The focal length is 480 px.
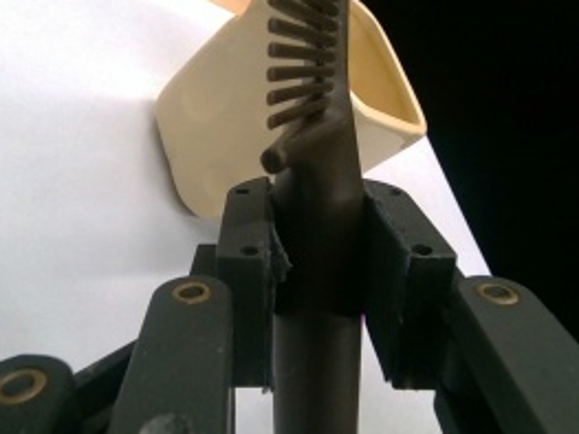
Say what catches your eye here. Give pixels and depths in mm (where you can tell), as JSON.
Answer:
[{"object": "comb handle", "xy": [322, 313]}, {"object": "cup", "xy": [216, 137], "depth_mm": 224}]

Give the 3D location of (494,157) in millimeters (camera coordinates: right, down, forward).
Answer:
(518, -151, 1237)

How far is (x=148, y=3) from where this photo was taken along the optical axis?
12.17 inches

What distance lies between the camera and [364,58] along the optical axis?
26.0 centimetres

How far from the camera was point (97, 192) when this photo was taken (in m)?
0.216

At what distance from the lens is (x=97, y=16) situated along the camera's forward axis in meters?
0.268

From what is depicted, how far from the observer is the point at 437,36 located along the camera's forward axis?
1.332m

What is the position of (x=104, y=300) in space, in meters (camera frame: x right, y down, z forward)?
(-0.077, 0.035, 0.196)

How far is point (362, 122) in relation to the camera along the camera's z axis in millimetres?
194

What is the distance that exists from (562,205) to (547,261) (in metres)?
0.133

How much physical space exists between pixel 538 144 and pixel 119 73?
114.7 cm

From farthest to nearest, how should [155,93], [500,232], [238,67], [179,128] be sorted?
[500,232] > [155,93] > [179,128] > [238,67]

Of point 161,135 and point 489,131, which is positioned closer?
point 161,135

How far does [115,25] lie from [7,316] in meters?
0.185

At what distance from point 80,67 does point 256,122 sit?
0.105m

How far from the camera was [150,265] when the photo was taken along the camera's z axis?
8.71 inches

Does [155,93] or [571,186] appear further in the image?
[571,186]

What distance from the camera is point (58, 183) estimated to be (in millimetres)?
203
